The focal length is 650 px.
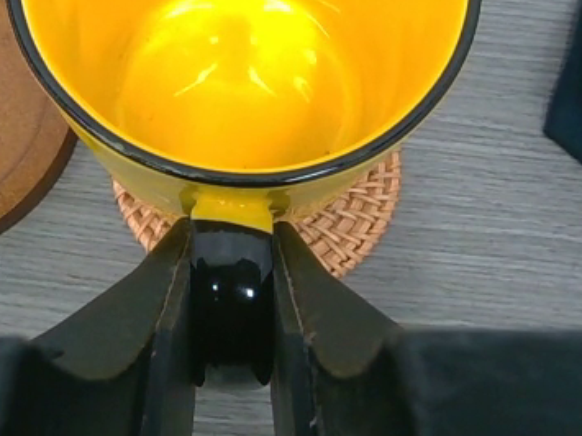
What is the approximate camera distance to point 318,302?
0.10 metres

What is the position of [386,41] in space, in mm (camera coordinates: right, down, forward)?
(21, -39, 143)

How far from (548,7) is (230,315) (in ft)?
0.66

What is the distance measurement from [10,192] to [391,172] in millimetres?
123

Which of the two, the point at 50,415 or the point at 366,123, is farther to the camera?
the point at 366,123

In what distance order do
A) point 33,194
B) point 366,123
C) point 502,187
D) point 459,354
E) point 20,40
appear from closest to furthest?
point 459,354 < point 20,40 < point 366,123 < point 33,194 < point 502,187

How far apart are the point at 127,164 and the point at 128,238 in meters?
0.10

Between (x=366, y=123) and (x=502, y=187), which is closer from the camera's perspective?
(x=366, y=123)

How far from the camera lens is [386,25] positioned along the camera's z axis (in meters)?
0.14

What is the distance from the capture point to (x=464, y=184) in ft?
0.73

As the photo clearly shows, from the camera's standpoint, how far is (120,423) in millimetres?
50

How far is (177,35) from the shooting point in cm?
15.7

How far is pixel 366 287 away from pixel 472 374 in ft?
0.58

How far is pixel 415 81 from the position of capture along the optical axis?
0.12 meters

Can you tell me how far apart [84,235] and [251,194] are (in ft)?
0.38

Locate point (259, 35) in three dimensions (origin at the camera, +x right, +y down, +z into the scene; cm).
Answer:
(-0.8, -4.6, 16.0)

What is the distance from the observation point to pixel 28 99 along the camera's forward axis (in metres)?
0.21

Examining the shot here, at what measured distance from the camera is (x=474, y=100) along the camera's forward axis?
234 mm

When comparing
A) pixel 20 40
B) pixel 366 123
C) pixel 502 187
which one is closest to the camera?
pixel 20 40

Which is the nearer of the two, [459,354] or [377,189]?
[459,354]

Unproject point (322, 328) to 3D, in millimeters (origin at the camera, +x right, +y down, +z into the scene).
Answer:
(4, 14, 84)

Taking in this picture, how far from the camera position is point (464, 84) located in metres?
0.24

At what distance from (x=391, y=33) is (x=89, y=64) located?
0.07m
